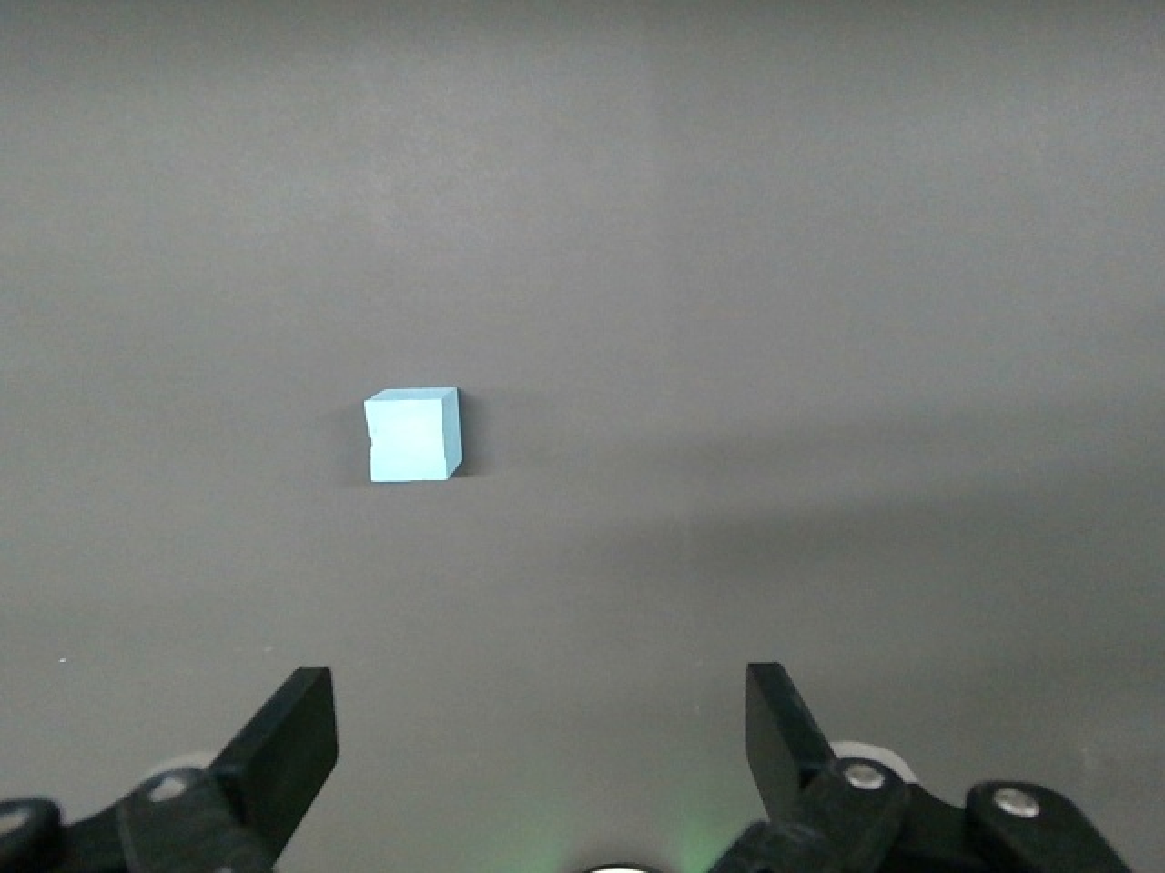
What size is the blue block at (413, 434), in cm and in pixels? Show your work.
Actual size ≈ 6.7 cm
Edges: (370, 437), (459, 432)
Size in the image = √((459 - 370)² + (437 - 432)²) = 89 px
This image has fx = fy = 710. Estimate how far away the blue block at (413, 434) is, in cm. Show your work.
Distance from the camera = focal length × actual size / size in the image = 710 × 6.7 / 89 = 53.4 cm
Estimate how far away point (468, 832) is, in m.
0.668
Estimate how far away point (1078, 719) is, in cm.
64.0
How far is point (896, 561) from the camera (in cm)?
60.5
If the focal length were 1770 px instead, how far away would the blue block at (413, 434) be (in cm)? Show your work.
Distance from the camera = focal length × actual size / size in the image = 1770 × 6.7 / 89 = 133.2 cm
